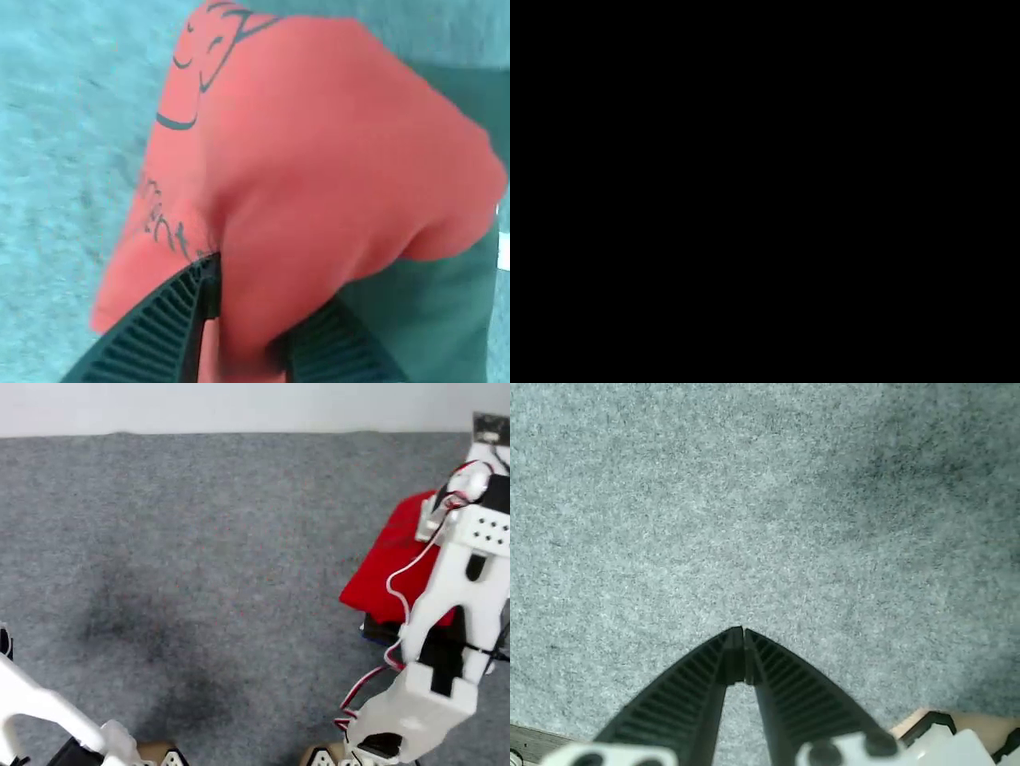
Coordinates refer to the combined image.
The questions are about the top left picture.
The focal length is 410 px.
Question: The spot at 27,212 vs the spot at 390,368: how much deeper into the scene is the first in centimetres? Say it as you would aloud.
Answer: eighteen centimetres

Question: How far off is the spot at 74,230 from whoever took this picture in centimetres? Say it as you would aloud.
Answer: twenty-six centimetres

Question: Checking: how far is the spot at 67,321 from the spot at 74,230 in centimetres? Say it as you would aloud.
Answer: six centimetres

Question: What distance is the spot at 385,358 from the camera at in centimetres? Say it as you would aloud.
Answer: nine centimetres

Question: How far is the spot at 59,352 from where the picture was taken in centimetres? Say it as you would aloud.
Answer: twenty-seven centimetres

